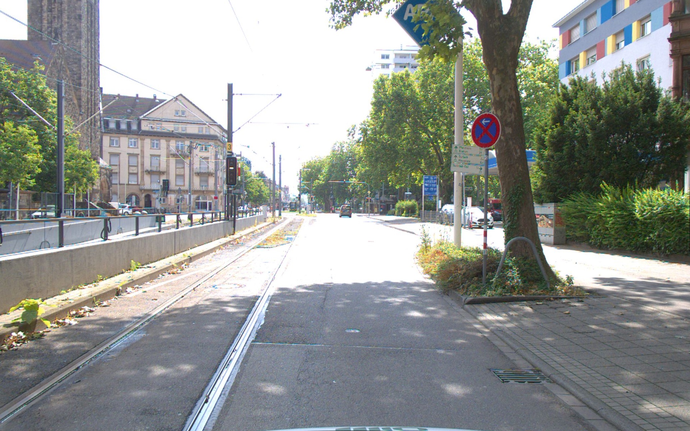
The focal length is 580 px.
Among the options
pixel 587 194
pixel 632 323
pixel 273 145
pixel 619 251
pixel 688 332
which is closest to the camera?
pixel 688 332

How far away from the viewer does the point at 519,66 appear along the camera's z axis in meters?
12.4

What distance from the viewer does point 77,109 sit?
7755cm

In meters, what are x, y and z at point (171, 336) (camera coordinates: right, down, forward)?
(-2.09, 1.39, 6.78)

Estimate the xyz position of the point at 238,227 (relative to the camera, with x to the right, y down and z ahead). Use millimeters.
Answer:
(-5810, 794, 30184)

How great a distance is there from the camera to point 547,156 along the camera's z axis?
2300cm

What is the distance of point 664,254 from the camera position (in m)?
16.4

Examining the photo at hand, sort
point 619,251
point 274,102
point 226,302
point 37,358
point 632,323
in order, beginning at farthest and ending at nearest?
point 274,102 → point 619,251 → point 226,302 → point 632,323 → point 37,358

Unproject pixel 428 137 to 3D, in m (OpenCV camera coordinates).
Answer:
(9.65, -8.87, 72.04)

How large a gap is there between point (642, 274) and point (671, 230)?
442 centimetres

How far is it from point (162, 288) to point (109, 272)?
3.79 feet

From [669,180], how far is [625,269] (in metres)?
8.82

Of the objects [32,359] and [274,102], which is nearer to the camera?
[32,359]

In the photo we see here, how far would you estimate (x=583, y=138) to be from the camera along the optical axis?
69.9 ft

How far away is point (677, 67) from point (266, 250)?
60.5ft

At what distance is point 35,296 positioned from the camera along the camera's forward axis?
7957mm

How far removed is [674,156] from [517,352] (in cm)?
1723

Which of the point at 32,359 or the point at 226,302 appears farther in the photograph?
the point at 226,302

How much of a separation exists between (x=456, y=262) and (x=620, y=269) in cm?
430

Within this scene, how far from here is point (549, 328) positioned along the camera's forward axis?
24.3ft

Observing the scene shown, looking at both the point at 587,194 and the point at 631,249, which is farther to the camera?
the point at 587,194

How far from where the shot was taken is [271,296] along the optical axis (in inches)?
389

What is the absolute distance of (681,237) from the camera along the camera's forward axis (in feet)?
51.1
